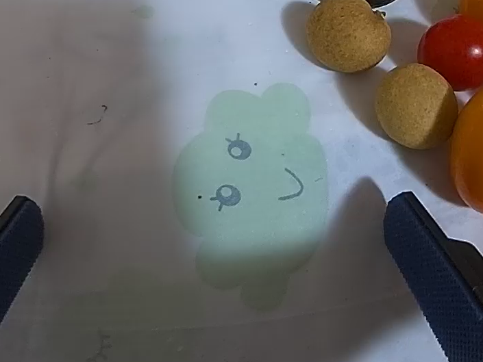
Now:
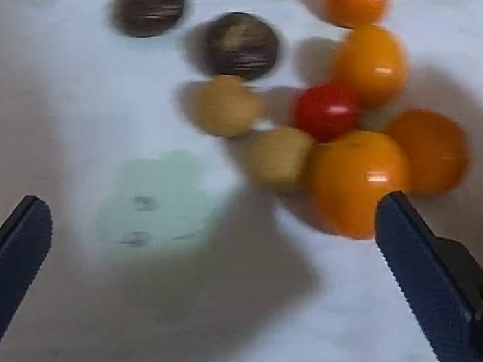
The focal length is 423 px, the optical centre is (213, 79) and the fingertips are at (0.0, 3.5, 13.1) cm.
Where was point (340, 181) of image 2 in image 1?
out of view
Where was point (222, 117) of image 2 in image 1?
[340, 45]
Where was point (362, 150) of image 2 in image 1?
out of view
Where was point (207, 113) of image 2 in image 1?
[320, 39]
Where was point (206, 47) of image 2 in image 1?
out of view
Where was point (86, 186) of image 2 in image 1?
[161, 121]
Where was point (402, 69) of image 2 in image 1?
out of view
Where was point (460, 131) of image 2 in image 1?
out of view
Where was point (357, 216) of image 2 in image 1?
out of view
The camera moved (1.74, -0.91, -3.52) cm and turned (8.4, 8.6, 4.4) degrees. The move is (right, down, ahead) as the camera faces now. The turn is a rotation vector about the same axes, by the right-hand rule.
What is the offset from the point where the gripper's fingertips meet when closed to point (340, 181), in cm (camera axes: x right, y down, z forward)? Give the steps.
Same point in image 1: out of view, so can't triangulate
Estimated depth ~ 13.2 cm
Right of the camera ~ 4.2 cm
Down from the camera ~ 3.4 cm
Offset = (right, down, depth) - fingertips = (4.2, 3.4, 13.2) - (0.0, 3.5, 13.1) = (4.2, -0.1, 0.1) cm
Between the fingers? maybe
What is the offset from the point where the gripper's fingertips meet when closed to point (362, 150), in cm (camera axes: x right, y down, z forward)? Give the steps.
Same point in image 1: out of view, so can't triangulate
Estimated depth ~ 13.4 cm
Right of the camera ~ 5.0 cm
Down from the camera ~ 2.4 cm
Offset = (right, down, depth) - fingertips = (5.0, 2.4, 13.4) - (0.0, 3.5, 13.1) = (5.0, -1.1, 0.3) cm
Between the fingers? maybe
